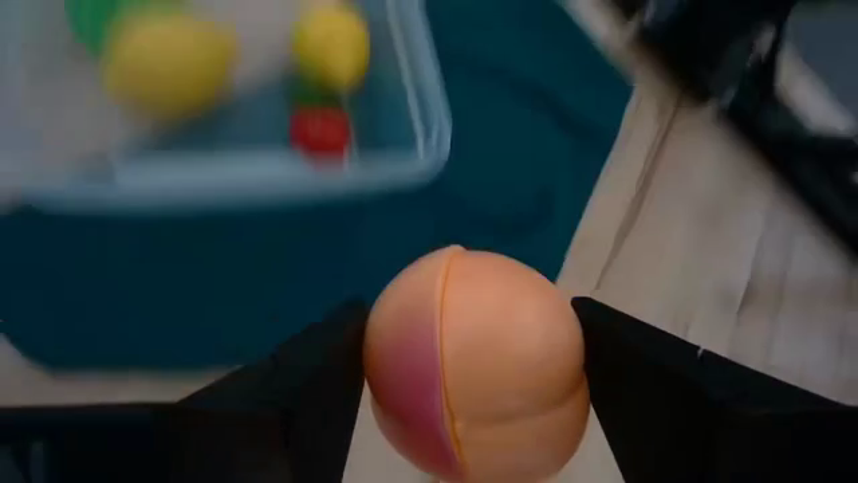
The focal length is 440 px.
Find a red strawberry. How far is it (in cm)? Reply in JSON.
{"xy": [319, 130], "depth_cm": 22.6}
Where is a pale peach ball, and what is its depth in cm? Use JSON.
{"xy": [477, 361], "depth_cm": 8.6}
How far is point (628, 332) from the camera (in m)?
0.083
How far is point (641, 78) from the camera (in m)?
0.399
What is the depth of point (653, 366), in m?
0.072
